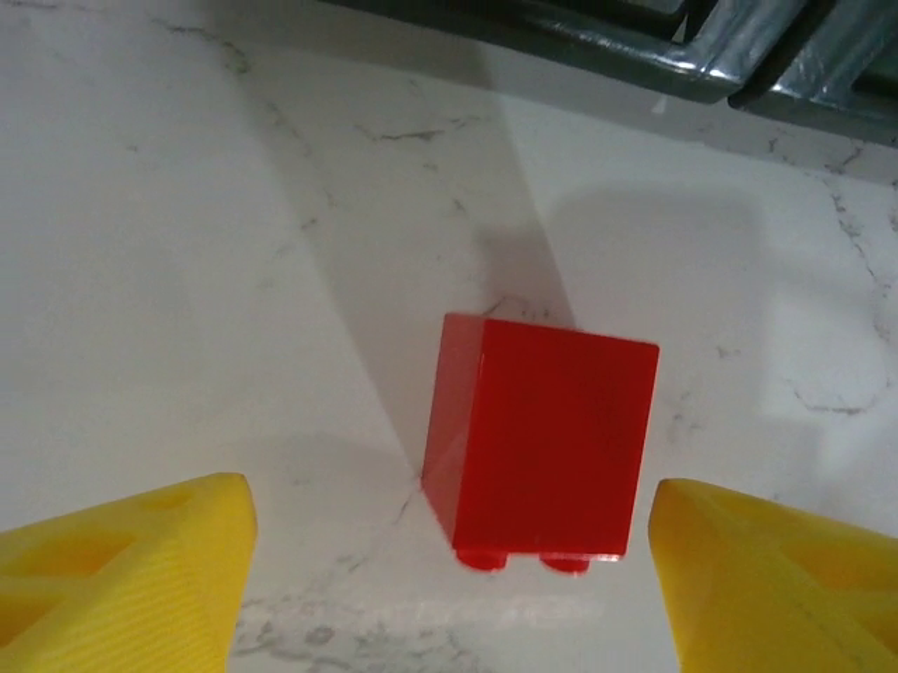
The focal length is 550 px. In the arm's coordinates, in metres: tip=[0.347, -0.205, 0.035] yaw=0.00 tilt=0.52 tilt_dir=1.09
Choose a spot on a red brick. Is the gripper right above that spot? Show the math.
Red brick: pixel (540, 440)
Spot straight below the gripper: (452, 505)
Error right in the picture: about 0.013 m
Error up in the picture: about 0.012 m
Picture right, in the arm's axes = (cos(yaw), sin(yaw)) = (cos(0.00), sin(0.00)) = (1.000, 0.000)
Picture up, in the arm's axes = (-sin(yaw), cos(yaw)) = (0.000, 1.000)
Move = error right * picture right + error up * picture up = 0.013 * (1.000, 0.000) + 0.012 * (0.000, 1.000) = (0.013, 0.012) m
New position = tip + move = (0.347, -0.205) + (0.013, 0.012) = (0.360, -0.193) m
Length of the move = sqrt(0.013^2 + 0.012^2) = 0.018 m
Lined up (within 0.02 m)? 0.018 < 0.02, so yes
